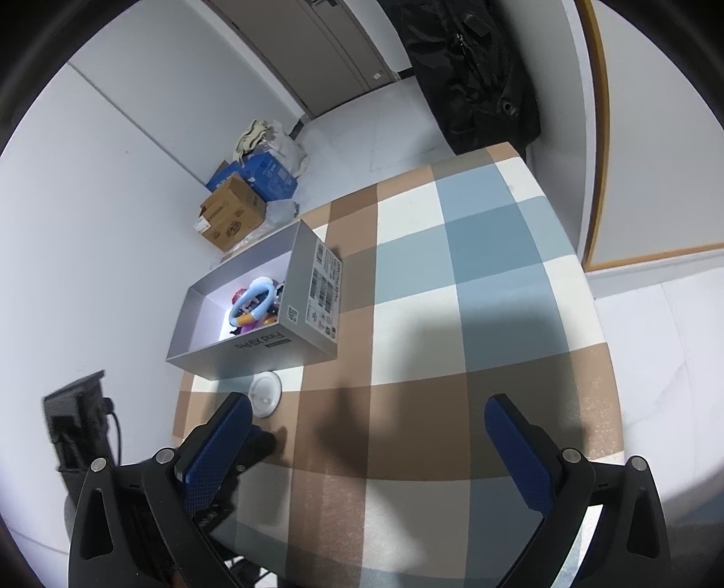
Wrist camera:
<question>Quick one: depth of pixel (435, 225)? Round it. Don't use digits.</question>
<answer>Twenty-two centimetres</answer>
<question>distance from camera to pixel (268, 150)? Round it. Don't use digits.</question>
<answer>One hundred twenty centimetres</answer>
<question>Distance, pixel (457, 106) to pixel (435, 225)? Round it. Don't use digits.</question>
<answer>Twenty-six centimetres</answer>
<question>Let me know the depth of pixel (399, 518). Round it. Don't use digits.</question>
<answer>Thirteen centimetres</answer>
